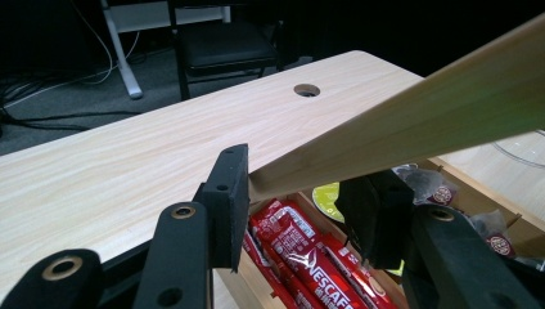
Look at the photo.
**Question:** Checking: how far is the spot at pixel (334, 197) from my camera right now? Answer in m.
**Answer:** Approx. 0.24 metres

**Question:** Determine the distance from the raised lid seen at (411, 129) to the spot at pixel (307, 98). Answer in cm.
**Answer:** Approx. 46 centimetres

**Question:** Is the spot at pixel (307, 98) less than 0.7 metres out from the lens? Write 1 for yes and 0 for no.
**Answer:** 1

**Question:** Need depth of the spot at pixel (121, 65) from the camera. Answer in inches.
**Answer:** Approx. 71 inches

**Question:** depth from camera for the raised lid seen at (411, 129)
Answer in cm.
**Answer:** Approx. 5 centimetres

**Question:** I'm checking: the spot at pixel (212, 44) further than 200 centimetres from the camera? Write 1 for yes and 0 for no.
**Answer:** 0

